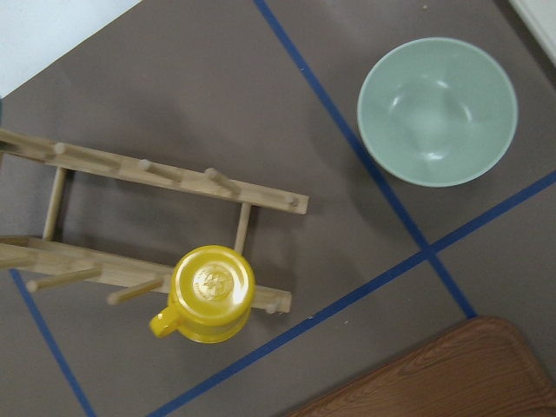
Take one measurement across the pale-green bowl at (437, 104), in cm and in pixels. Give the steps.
True span ≈ 13.5 cm
Opposite edges: (357, 112), (517, 112)
Span in pixels = 517 − 357 = 160 px
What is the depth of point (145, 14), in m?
0.456
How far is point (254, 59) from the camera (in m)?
0.436
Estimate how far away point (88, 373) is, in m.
0.443
